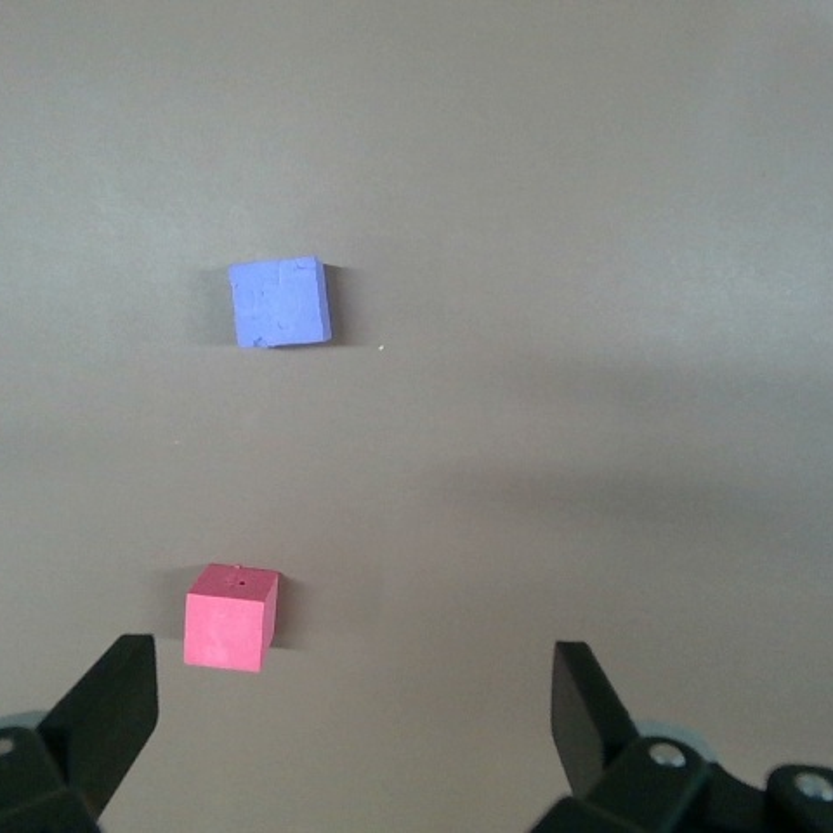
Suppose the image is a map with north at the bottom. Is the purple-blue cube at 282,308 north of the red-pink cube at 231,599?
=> No
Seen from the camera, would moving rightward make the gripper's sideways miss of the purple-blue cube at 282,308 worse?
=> Yes
